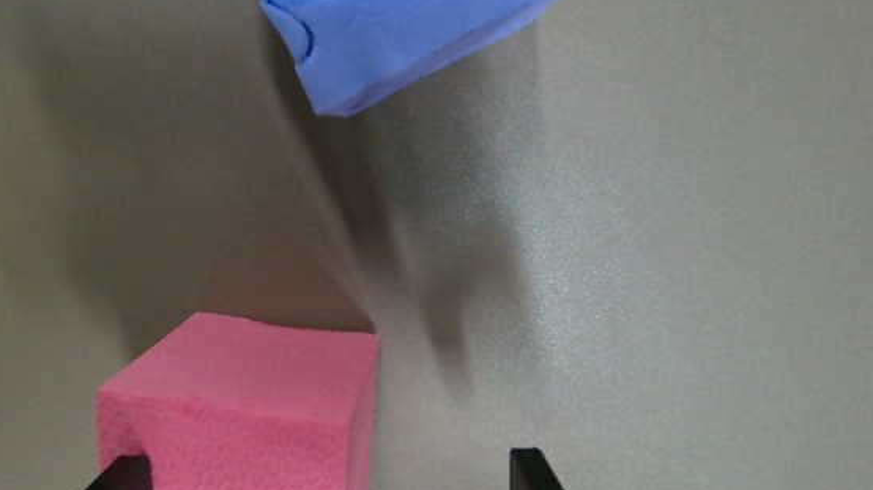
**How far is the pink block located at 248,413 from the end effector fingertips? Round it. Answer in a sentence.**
From the end effector fingertips to the pink block located at 248,413 it is 0.04 m.

